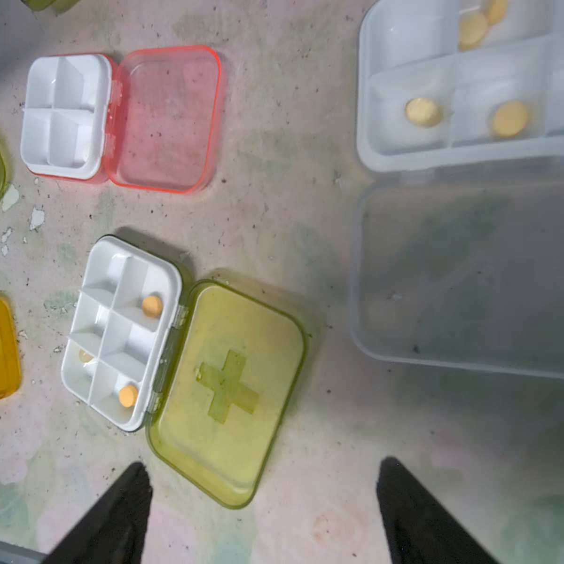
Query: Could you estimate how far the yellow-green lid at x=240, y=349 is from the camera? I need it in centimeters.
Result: Approximately 16.9 centimeters.
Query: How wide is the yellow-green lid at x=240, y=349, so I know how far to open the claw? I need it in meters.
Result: Approximately 0.068 meters.
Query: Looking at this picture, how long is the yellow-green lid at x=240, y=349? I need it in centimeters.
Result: Approximately 10.4 centimeters.
